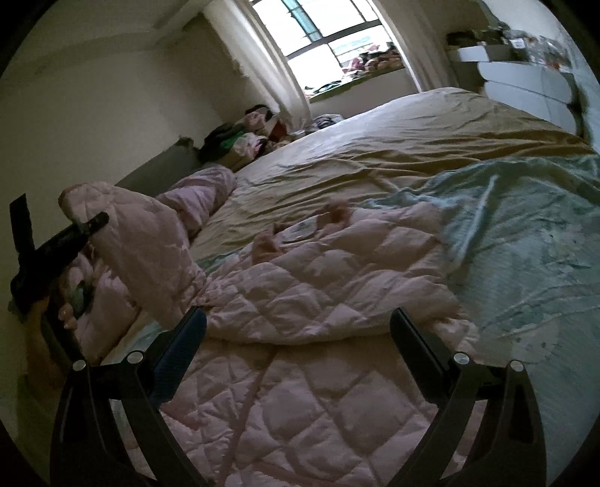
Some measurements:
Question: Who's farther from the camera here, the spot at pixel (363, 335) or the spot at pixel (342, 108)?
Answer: spot at pixel (342, 108)

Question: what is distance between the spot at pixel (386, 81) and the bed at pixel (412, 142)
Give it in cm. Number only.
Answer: 208.8

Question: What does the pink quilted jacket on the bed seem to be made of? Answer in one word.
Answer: Fabric

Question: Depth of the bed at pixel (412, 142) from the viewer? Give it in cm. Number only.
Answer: 59.8

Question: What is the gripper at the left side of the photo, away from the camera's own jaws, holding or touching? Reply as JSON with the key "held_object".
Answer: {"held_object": "sleeve of the pink quilted jacket"}

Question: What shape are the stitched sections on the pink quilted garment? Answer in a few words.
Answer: Diamond shapes

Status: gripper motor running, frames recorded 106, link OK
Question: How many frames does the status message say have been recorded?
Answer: The status message says 106 frames have been recorded.

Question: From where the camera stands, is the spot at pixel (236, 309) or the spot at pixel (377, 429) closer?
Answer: spot at pixel (377, 429)

